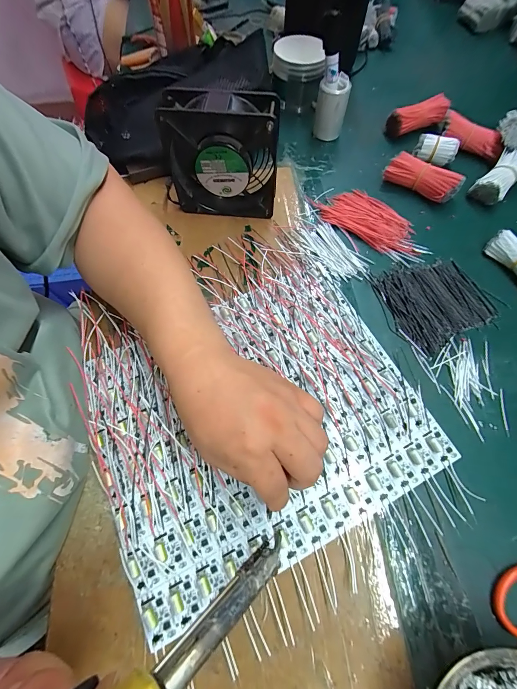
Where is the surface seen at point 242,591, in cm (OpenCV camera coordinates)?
(-1.0, 14.7, 17.5)

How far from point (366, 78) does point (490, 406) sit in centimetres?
57.8

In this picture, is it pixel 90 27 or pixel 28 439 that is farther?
pixel 90 27

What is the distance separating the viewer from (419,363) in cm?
30.7

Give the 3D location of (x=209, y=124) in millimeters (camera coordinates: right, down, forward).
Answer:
(-49, -220, 295)

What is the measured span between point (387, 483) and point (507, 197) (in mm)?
397

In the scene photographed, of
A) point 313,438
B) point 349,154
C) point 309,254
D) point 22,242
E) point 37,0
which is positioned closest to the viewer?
point 313,438

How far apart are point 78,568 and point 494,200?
1.946ft

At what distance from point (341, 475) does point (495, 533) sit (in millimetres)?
131

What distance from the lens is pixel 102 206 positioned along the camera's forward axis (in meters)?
0.264

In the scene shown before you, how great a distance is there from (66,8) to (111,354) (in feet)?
3.961

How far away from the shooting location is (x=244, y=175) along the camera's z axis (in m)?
0.328

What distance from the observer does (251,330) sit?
311 mm

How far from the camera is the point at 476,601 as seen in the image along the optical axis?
227 millimetres

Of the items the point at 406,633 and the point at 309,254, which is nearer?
the point at 406,633

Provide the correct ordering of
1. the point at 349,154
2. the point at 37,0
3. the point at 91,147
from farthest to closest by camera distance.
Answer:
the point at 37,0 > the point at 349,154 > the point at 91,147

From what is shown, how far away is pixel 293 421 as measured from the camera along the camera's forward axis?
0.674ft

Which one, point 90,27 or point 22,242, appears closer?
point 22,242

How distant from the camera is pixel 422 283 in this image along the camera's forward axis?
0.339 m

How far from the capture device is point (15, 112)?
210 mm

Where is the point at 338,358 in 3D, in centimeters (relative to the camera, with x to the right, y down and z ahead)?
(8.1, 1.5, 29.8)

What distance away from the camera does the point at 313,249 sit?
361 millimetres

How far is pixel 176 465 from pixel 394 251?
13.41 inches
